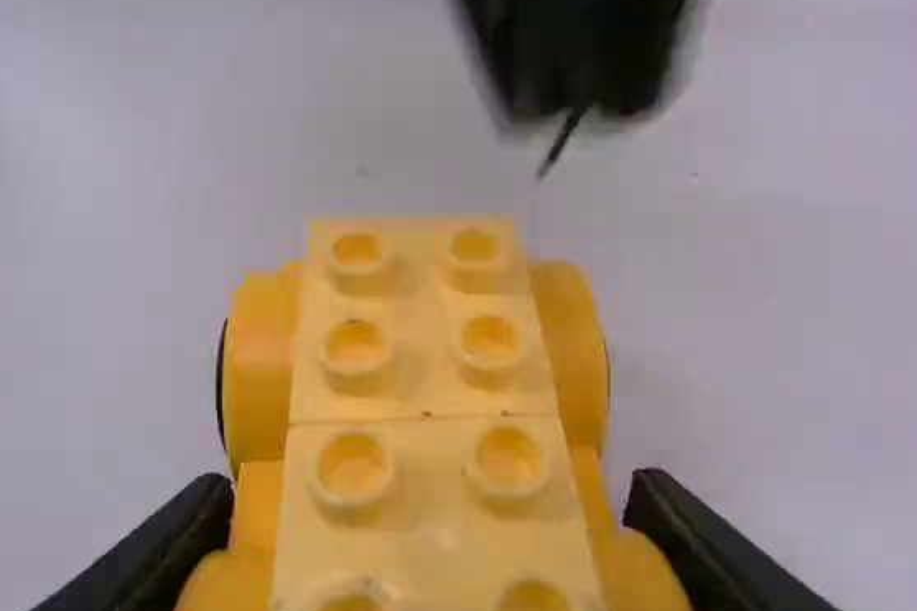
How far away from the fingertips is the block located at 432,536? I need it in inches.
1.3 in.
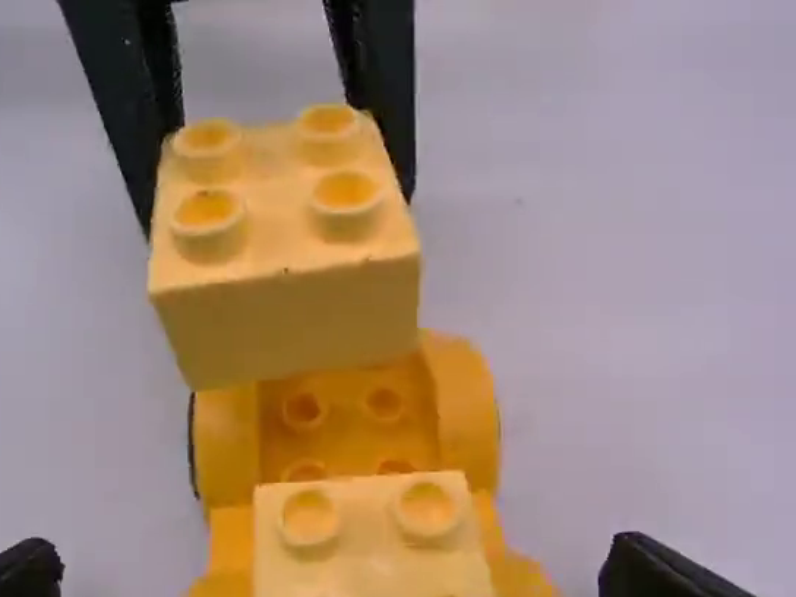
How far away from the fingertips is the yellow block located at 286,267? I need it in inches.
2.1 in.
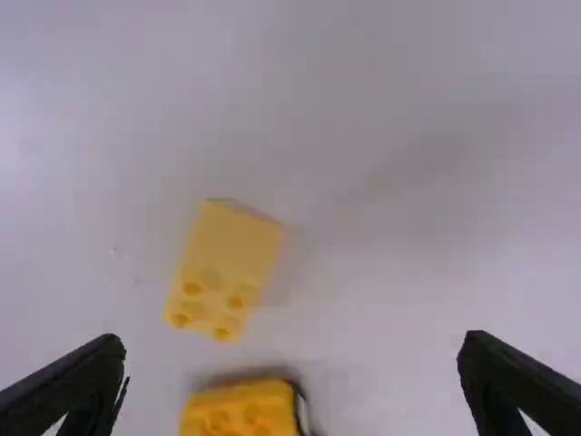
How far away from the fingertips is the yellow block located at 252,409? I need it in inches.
3.4 in.
